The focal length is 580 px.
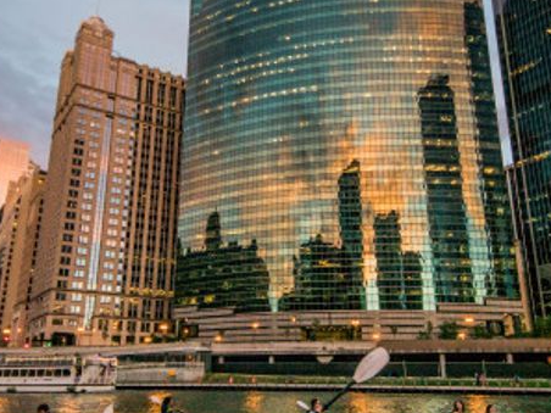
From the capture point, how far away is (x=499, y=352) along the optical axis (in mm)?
75682

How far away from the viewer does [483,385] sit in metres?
58.9

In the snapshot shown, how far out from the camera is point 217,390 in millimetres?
78282

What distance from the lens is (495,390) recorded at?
56.7 meters

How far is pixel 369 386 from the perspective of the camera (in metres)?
66.4

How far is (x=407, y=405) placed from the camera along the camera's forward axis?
48.4 m
